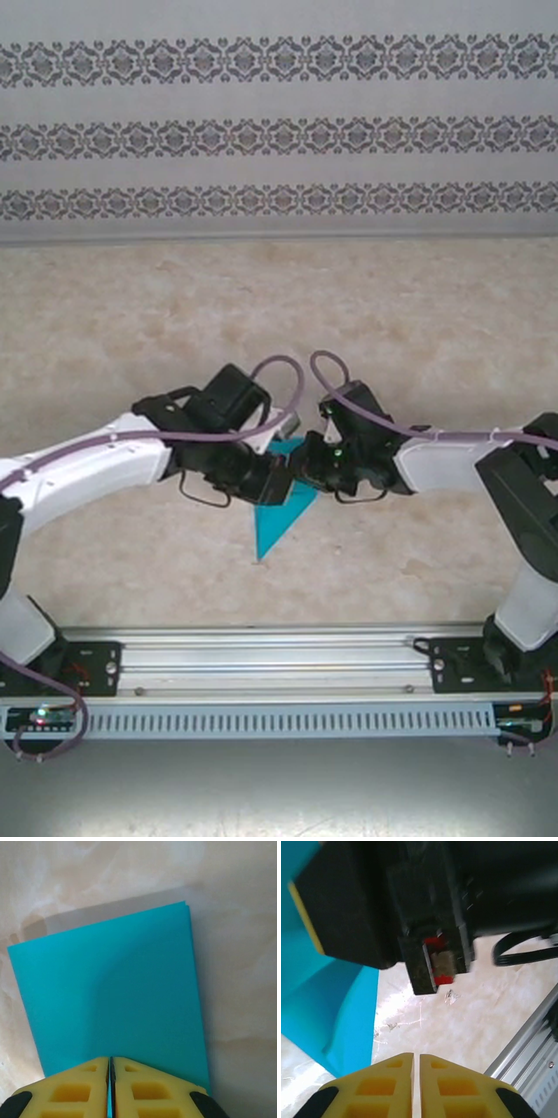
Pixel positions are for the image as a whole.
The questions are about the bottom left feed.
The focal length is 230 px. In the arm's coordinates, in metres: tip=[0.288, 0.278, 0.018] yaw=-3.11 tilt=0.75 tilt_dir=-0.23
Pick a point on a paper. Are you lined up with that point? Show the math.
Paper: pixel (110, 986)
Where the gripper would land if it went straight down: (123, 1059)
Offset right in the picture ~ -0.003 m
Offset up in the picture ~ 0.034 m
Picture right, in the arm's axes = (cos(yaw), sin(yaw)) = (cos(-3.11), sin(-3.11)) = (-1.000, -0.032)
Picture up, in the arm's axes = (-sin(yaw), cos(yaw)) = (0.032, -1.000)
Move = offset right * picture right + offset up * picture up = -0.003 * (-1.000, -0.032) + 0.034 * (0.032, -1.000) = (0.004, -0.034) m
New position = tip + move = (0.288, 0.278) + (0.004, -0.034) = (0.292, 0.244) m
Length of the move = sqrt(0.004**2 + (-0.034)**2) = 0.034 m
Lined up (within 0.02 m)? 0.034 >= 0.02, so no
